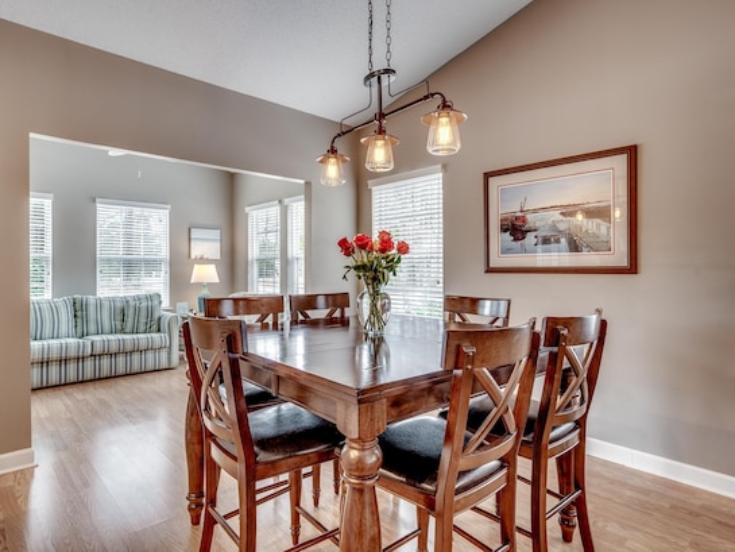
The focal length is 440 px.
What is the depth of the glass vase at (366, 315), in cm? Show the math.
Edge pixels: (367, 289), (367, 335)
True span ≈ 22.5 cm
Apparent span = 335 - 289 = 46 px
Distance = focal length * true span / apparent span = 440 * 22.5 / 46 = 215.2 cm
